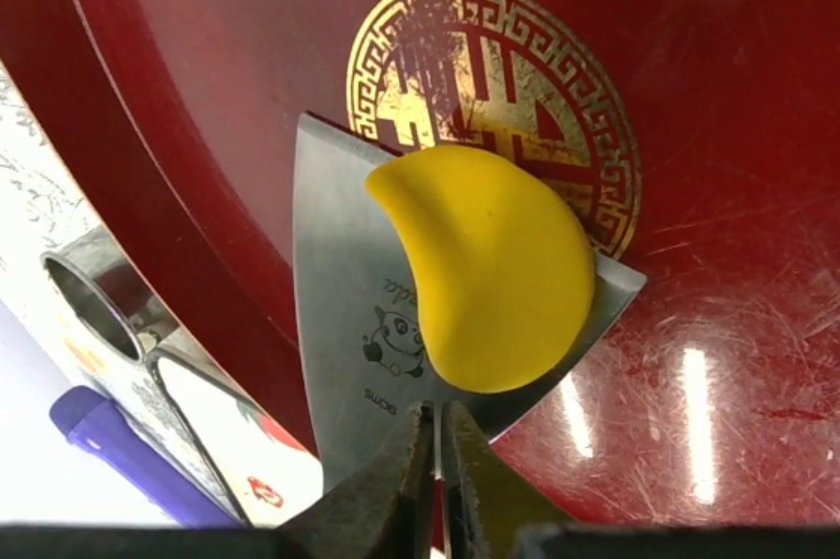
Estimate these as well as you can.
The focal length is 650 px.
Can I get the width of the ragged yellow dough?
Answer: 3.3 centimetres.
Say how far the metal scraper blade at (371, 378) is from the ragged yellow dough at (489, 231).
Answer: 5.7 centimetres.
Can u tell how long the ragged yellow dough is
Answer: 4.7 centimetres.
Between the ragged yellow dough and the metal scraper blade, which is at greater depth?
Answer: The metal scraper blade.
